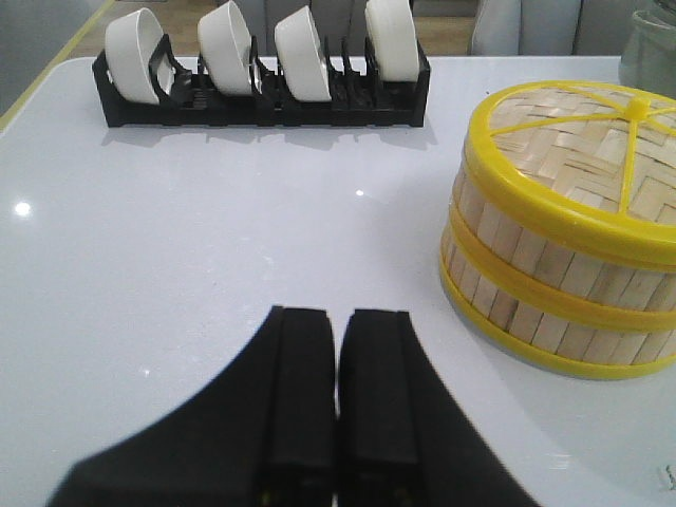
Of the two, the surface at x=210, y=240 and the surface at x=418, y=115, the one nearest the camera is the surface at x=210, y=240.
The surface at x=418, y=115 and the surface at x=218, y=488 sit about 25.5 inches from each other.
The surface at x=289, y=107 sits 26.1 inches from the camera.
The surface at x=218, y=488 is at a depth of 2.5 inches.
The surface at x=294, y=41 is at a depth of 24.5 inches.
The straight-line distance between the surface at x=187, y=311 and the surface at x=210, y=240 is 3.5 inches.
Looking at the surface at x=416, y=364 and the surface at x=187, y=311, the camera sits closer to the surface at x=416, y=364.
